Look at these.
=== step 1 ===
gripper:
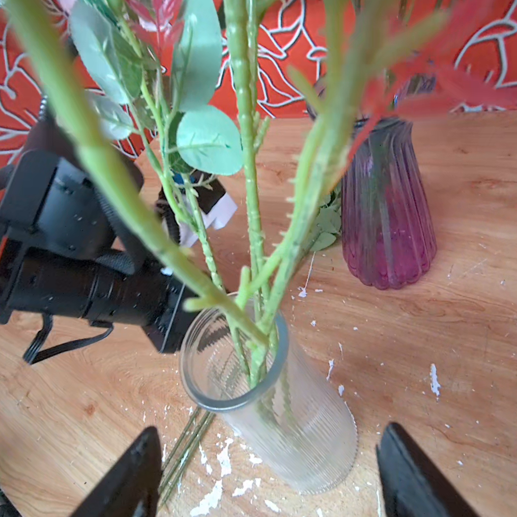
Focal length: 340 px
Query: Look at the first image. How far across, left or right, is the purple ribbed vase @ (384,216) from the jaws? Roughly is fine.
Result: right: 113 mm
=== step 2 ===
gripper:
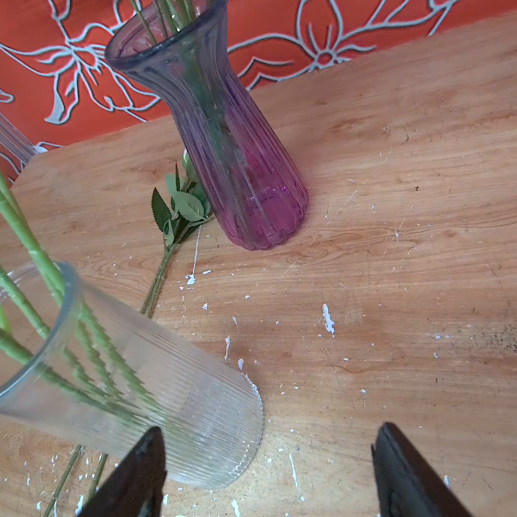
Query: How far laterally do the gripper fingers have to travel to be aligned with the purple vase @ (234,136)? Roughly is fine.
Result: left: 29 mm
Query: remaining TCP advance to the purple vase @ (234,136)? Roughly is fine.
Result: 242 mm
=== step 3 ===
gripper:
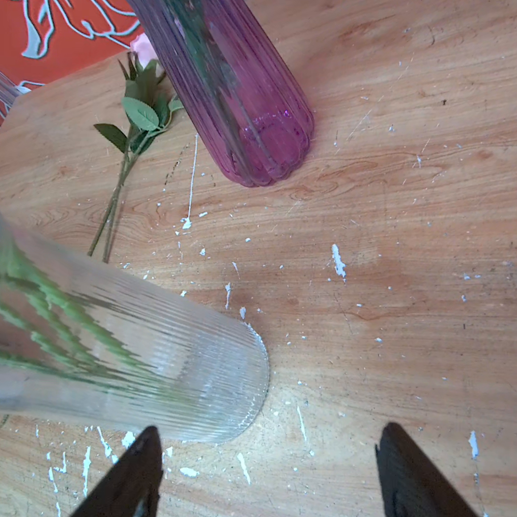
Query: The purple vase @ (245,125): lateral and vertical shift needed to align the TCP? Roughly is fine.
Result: left: 19 mm and up: 43 mm
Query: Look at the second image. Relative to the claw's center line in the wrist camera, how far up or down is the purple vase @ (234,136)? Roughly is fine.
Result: up: 34 mm
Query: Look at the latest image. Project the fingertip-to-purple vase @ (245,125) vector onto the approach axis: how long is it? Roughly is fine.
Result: 233 mm
